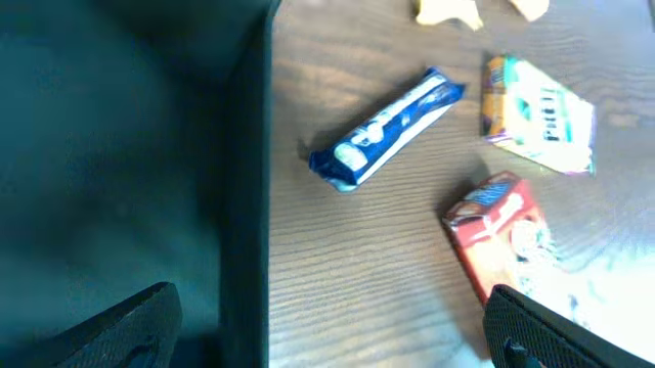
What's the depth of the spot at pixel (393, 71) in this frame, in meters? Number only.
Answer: 0.265
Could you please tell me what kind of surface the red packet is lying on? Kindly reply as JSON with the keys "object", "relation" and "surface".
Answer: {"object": "red packet", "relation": "on", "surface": "wooden table"}
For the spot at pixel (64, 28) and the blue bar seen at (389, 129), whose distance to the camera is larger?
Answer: blue bar seen at (389, 129)
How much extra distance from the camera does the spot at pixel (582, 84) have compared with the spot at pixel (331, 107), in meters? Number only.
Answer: 0.203
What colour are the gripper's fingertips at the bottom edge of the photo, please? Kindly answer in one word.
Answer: Black
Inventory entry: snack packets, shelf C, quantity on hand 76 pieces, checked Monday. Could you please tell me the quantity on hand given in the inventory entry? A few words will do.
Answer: 76 pieces
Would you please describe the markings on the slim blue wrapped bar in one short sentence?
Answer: The blue wrapper has white markings along it.
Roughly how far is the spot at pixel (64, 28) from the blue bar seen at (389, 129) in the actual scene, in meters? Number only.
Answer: 0.181
